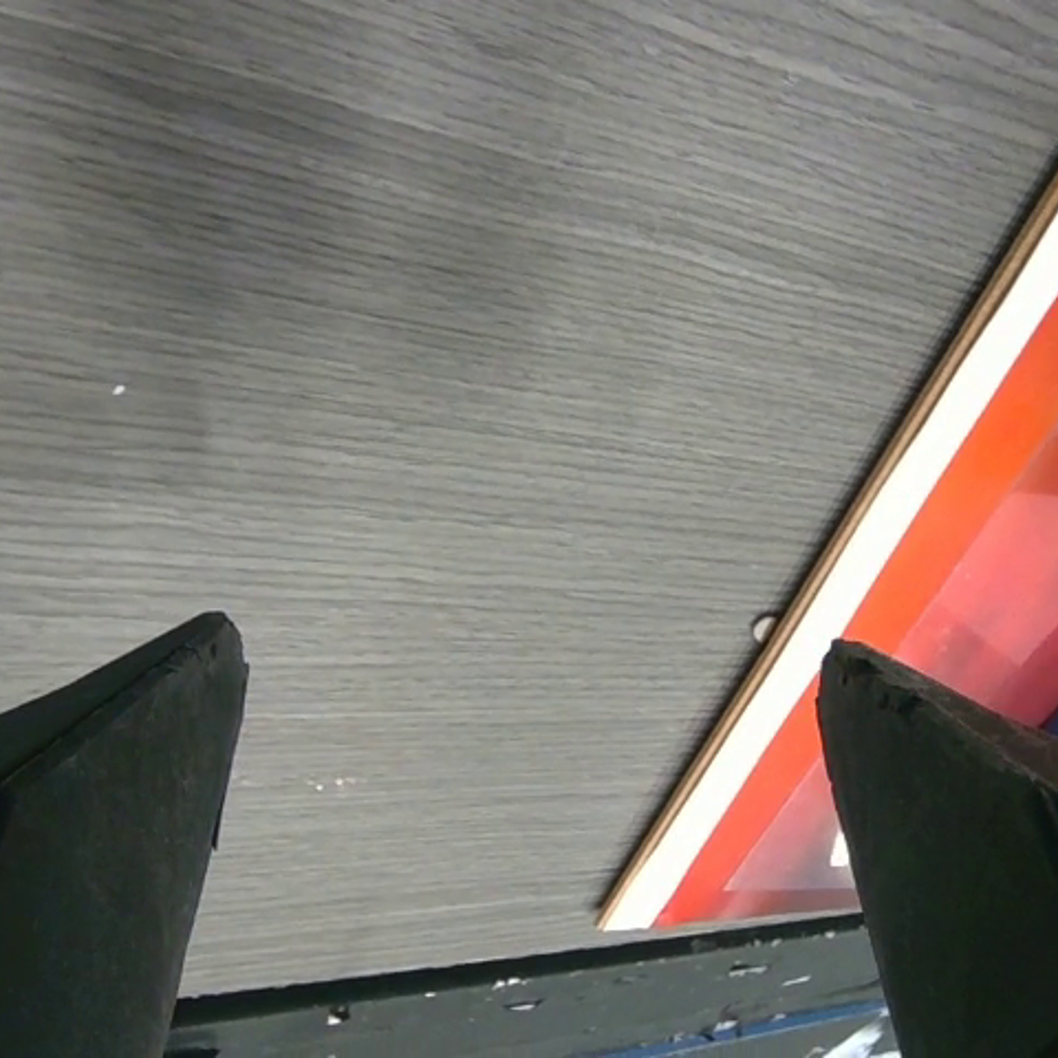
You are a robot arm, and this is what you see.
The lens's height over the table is 159 mm.
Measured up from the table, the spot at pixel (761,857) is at 0 mm.
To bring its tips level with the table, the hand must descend 55 mm.
